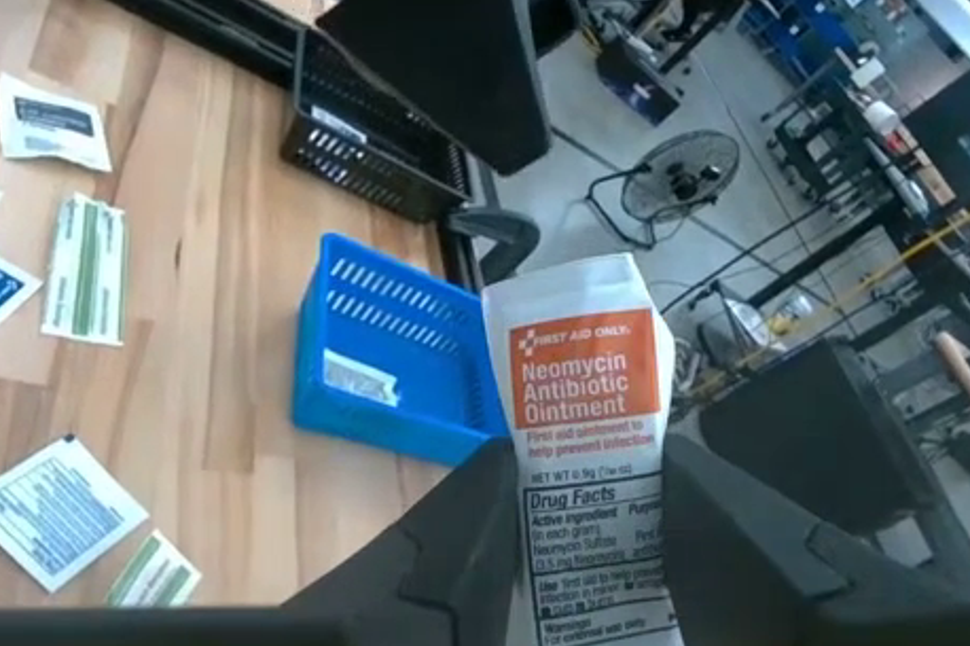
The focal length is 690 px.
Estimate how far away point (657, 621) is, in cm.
9.5
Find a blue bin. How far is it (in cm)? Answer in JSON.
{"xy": [392, 354], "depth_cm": 45.9}
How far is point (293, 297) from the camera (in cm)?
43.4
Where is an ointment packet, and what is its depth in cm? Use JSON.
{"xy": [583, 460], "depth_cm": 9.6}
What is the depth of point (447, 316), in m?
0.470
